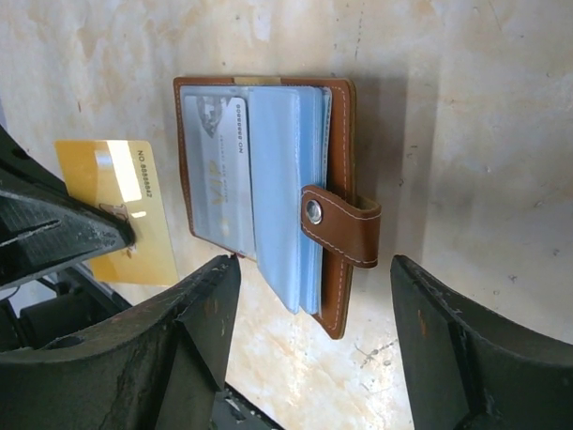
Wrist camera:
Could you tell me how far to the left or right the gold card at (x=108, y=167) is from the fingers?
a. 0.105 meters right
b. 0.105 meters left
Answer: b. 0.105 meters left
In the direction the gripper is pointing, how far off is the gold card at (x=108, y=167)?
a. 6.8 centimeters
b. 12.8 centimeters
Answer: a. 6.8 centimeters
